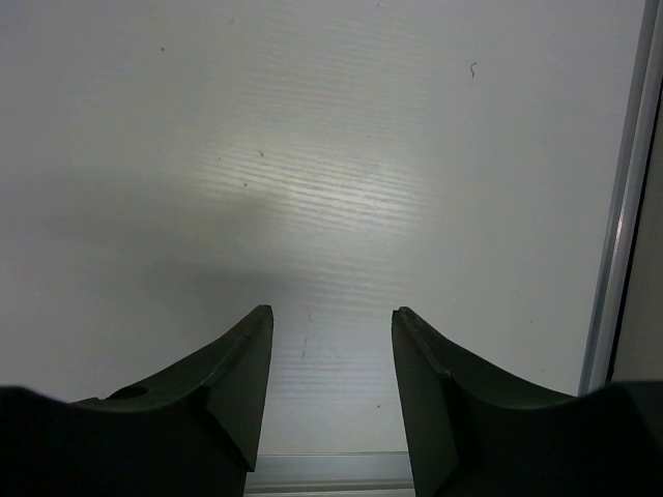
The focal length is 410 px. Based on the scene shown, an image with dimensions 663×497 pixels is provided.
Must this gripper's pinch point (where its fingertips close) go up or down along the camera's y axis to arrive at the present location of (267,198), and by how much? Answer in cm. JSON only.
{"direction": "up", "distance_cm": 5.4}

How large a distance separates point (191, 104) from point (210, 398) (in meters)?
0.198

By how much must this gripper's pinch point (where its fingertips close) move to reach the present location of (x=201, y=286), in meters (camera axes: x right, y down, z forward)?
(-0.078, -0.002, 0.090)

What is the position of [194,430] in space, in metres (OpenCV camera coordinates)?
(-0.023, 0.028, 0.065)

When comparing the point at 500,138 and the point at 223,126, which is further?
the point at 500,138

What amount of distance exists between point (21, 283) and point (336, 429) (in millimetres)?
203

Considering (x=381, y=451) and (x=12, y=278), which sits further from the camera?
(x=381, y=451)

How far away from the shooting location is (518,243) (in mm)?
281

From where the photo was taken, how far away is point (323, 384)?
262mm

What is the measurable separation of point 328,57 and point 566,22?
0.166 m

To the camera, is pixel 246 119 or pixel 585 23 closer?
pixel 246 119

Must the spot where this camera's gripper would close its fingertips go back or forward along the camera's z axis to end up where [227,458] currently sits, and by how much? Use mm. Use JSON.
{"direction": "back", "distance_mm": 64}

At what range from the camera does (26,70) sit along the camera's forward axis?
0.208 metres

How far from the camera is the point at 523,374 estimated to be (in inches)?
11.60

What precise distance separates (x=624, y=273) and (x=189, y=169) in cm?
34.8

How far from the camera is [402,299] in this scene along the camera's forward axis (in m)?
0.267

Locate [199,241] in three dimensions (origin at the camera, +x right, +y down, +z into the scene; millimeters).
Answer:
(-81, -7, 236)

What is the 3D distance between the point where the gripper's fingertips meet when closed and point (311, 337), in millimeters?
113

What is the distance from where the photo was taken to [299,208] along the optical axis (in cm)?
24.6

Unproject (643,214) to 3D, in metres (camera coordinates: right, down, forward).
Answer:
(0.253, -0.032, 0.335)

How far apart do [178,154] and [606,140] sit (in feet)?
0.945

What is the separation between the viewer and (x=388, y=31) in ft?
0.805

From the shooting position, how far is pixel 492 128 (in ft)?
0.876

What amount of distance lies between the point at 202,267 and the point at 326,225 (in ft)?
0.255

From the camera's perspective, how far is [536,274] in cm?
28.7
